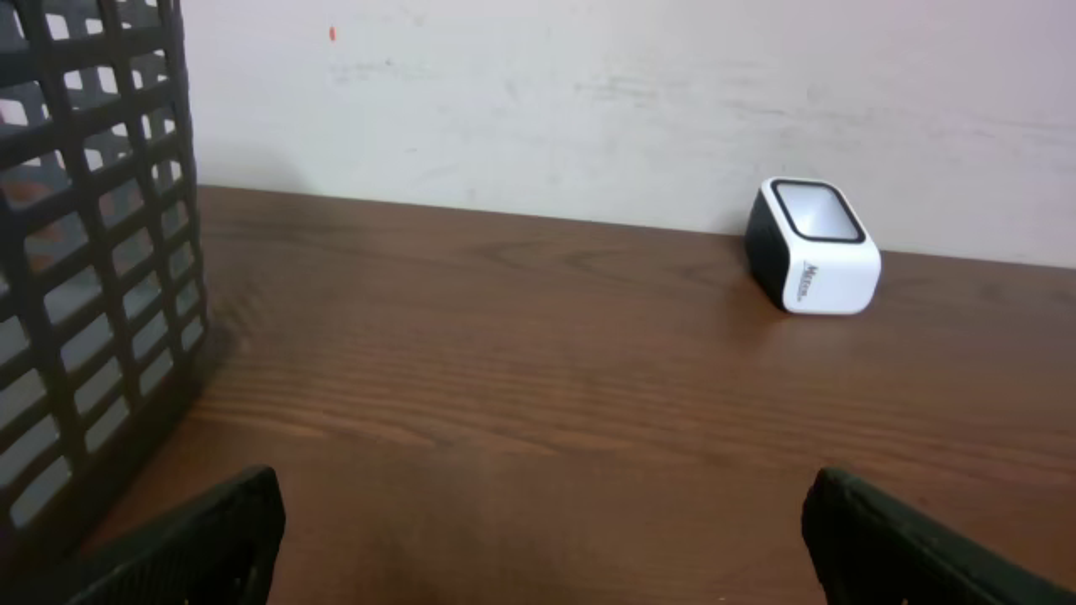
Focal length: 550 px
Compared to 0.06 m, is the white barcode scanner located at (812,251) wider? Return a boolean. True
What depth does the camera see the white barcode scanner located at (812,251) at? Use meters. Maybe 0.466 m.
